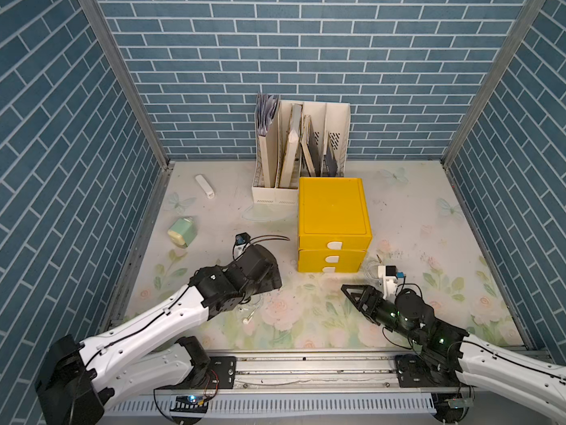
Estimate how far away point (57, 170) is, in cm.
70.4
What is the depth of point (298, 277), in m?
0.92
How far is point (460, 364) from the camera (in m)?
0.59
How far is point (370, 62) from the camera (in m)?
0.95
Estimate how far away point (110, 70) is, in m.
0.92
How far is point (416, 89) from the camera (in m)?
1.03
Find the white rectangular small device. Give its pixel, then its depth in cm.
(209, 193), 109.5 cm
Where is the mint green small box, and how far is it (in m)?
(182, 230), 0.937 m
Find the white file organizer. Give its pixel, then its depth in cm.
(295, 140), 94.1 cm
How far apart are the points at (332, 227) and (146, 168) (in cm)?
78.7
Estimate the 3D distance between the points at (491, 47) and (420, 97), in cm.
23.8
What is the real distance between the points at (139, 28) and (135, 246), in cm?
69.8
